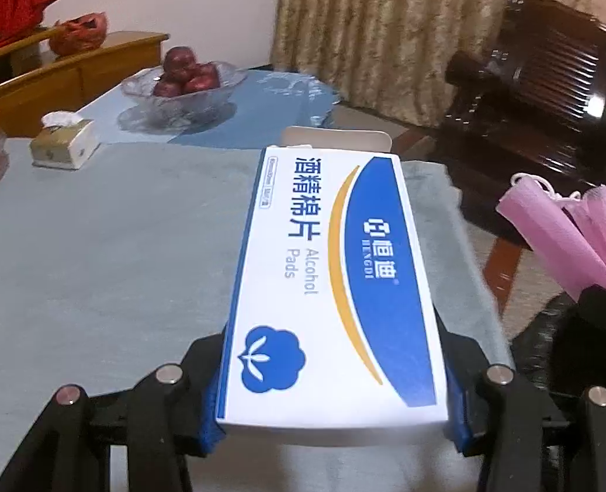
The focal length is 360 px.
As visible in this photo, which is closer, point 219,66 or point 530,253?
point 219,66

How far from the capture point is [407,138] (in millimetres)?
1921

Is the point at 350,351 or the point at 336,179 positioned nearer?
the point at 350,351

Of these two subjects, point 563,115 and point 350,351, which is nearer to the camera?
point 350,351

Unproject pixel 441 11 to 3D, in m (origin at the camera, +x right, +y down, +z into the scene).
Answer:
(0.779, -1.349, 1.643)

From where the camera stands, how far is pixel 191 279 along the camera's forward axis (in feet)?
1.205

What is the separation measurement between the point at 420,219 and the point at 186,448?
431 millimetres

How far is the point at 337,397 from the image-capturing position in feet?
0.256

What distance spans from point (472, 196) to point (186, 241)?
118.1cm

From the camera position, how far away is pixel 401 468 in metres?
0.229

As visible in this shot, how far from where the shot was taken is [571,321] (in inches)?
12.79

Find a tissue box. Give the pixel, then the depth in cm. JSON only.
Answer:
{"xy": [61, 143], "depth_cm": 48.9}

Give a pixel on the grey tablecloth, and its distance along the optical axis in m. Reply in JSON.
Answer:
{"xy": [41, 280], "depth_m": 0.341}

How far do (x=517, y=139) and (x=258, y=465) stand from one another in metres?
1.432

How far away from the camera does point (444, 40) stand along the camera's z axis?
173.0 cm

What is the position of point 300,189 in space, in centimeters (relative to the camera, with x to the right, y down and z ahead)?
(-0.1, -1.9, 12.2)

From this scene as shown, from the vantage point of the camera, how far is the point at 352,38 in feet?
6.646

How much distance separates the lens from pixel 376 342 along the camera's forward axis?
0.086 meters

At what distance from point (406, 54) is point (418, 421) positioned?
2273 millimetres
